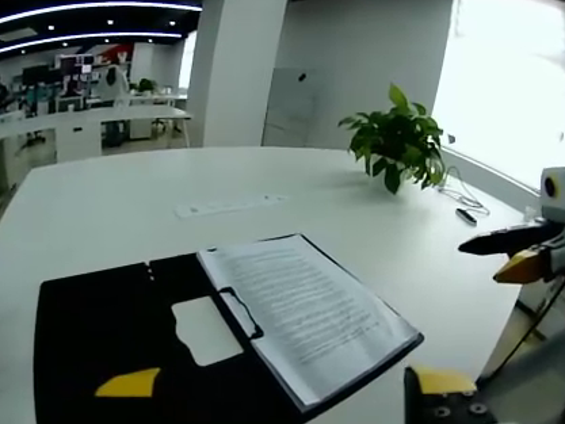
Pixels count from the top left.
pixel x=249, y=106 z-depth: 117 inches
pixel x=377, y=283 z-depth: 18 inches
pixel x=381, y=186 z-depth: 37 inches
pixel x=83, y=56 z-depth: 134 inches
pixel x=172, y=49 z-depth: 239 inches
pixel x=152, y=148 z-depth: 156 inches
